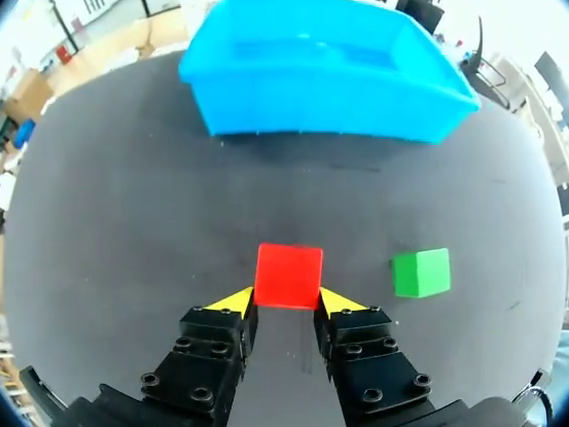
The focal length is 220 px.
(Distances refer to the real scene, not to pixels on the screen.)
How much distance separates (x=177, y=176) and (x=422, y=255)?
0.182 m

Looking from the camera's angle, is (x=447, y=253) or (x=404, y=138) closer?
(x=447, y=253)

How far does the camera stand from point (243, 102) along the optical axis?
129 millimetres

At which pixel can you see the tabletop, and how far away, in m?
(134, 265), 0.132 m

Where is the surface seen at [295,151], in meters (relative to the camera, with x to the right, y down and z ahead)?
(0.009, -0.047, 0.162)

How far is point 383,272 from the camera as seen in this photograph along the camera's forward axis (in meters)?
0.141

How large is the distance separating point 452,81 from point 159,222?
10.91 inches

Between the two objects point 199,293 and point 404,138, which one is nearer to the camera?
point 199,293

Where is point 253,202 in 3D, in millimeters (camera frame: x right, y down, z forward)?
(-21, -8, 150)

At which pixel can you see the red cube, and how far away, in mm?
(287, 276), 112 mm

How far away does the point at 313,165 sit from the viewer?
160 mm

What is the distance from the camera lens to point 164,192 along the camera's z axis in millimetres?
149

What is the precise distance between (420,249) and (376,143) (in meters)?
0.096

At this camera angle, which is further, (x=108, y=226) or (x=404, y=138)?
(x=404, y=138)

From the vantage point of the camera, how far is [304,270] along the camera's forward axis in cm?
11.2

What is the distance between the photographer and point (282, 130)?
0.164 meters

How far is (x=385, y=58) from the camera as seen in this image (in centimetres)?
20.9

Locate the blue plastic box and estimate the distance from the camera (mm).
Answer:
[318,110], 141 mm

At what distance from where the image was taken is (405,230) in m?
0.150

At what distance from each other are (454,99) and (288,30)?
0.650 feet
